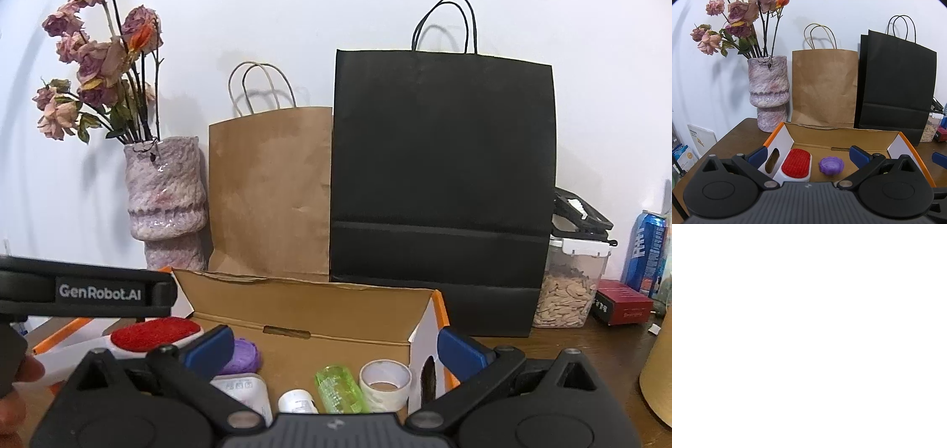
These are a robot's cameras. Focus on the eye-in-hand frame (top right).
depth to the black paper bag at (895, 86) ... 29 centimetres
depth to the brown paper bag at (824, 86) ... 37 centimetres
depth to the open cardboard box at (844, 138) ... 33 centimetres
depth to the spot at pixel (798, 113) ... 43 centimetres
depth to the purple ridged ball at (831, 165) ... 25 centimetres
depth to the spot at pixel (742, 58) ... 44 centimetres
